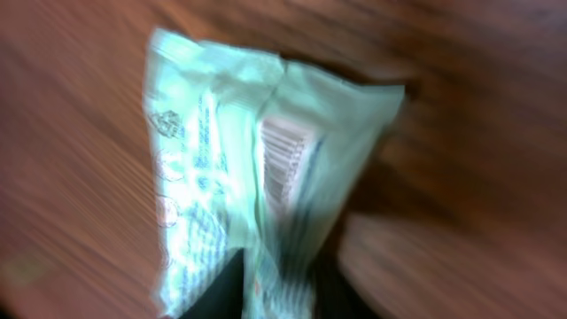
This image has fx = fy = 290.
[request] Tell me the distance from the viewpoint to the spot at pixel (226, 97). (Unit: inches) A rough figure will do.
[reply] I'd say 4 in.
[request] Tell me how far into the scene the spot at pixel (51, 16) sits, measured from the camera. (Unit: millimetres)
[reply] Depth: 146 mm.
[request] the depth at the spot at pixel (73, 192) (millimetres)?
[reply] Roughly 185 mm.
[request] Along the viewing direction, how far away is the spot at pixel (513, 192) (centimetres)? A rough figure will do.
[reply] About 9 cm from the camera.
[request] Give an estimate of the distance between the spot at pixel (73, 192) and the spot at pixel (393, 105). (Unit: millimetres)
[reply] Roughly 198 mm in a straight line.
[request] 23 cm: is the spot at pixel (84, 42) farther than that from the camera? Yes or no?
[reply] no
